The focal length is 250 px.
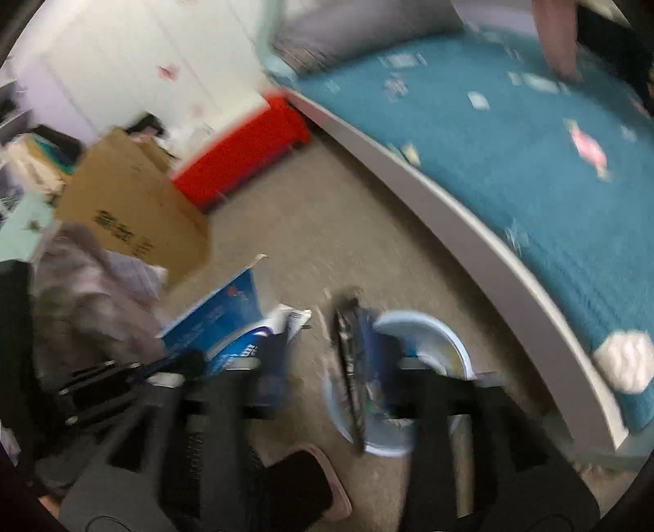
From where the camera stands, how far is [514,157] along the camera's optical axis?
278mm

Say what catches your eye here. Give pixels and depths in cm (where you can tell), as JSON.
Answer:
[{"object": "brown cardboard box", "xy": [131, 205], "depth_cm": 83.5}, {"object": "pale blue round plastic bin", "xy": [429, 340]}]

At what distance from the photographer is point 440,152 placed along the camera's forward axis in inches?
13.63

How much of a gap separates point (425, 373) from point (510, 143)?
39.9 centimetres

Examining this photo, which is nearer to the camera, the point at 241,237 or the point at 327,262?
the point at 327,262

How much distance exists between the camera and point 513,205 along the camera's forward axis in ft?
0.799

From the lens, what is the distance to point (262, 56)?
3.714ft

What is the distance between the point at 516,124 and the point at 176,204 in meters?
1.348

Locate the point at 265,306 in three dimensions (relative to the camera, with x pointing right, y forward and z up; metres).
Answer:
(-0.053, 0.204, -0.046)

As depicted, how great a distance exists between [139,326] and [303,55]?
101.5 centimetres

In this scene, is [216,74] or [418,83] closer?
[418,83]

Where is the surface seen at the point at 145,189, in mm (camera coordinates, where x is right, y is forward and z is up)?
(-811, 877, 277)

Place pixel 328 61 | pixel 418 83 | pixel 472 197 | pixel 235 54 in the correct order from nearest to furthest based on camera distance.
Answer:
pixel 472 197
pixel 418 83
pixel 328 61
pixel 235 54

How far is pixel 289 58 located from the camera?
31.80 inches

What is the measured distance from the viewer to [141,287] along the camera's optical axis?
44.3 centimetres

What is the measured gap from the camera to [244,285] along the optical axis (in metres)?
0.189

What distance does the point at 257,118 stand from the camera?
1.142 metres

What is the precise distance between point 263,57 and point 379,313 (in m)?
1.509
